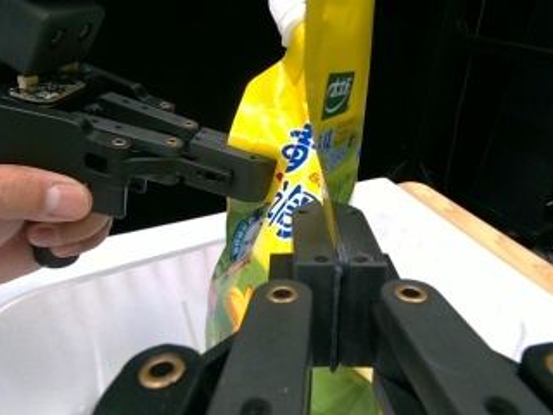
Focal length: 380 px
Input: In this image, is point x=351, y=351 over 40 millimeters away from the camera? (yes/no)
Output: yes
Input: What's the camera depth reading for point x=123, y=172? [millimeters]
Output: 158
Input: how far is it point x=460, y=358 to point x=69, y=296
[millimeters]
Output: 217
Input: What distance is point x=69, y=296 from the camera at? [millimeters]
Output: 214
